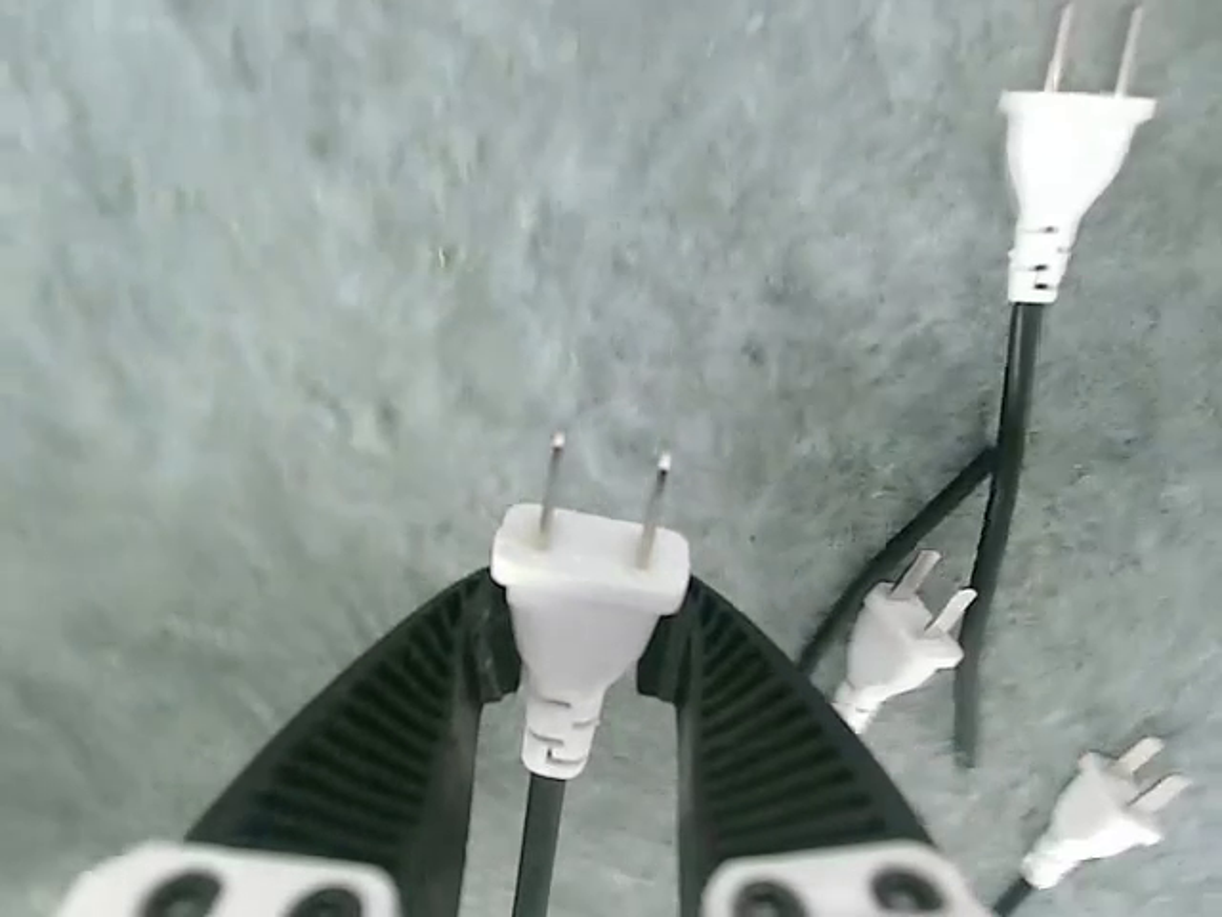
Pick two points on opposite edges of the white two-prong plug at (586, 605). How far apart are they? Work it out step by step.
Actual span ≈ 2.5 cm
Edge pixels: (493, 549), (646, 641)
Span in pixels = sqrt((646 - 493)^2 + (641 - 549)^2) = 179 px
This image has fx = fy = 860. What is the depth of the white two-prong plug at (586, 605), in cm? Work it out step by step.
Distance = focal length * actual span / span in pixels = 860 * 2.5 / 179 = 12.0 cm
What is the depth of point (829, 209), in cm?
17.7
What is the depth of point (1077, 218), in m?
0.178
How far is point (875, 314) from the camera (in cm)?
18.7
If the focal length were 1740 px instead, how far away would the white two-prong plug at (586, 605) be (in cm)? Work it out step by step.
Distance = focal length * actual span / span in pixels = 1740 * 2.5 / 179 = 24.3 cm
